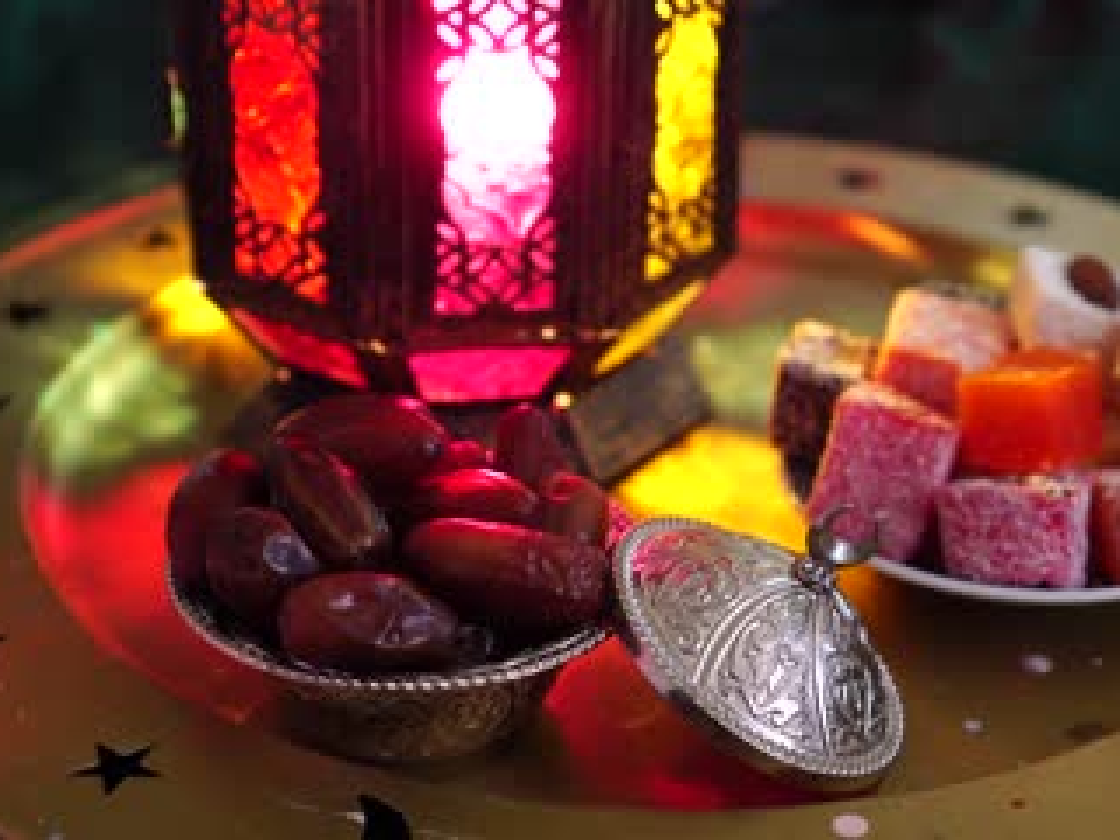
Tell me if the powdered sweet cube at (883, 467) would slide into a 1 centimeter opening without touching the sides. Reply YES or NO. NO.
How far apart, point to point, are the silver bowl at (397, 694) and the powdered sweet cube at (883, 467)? The powdered sweet cube at (883, 467) lies at a distance from the silver bowl at (397, 694) of about 13.2 centimeters.
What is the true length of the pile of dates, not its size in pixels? Based on the photo, the length of the pile of dates is estimated at 8.6 centimeters.
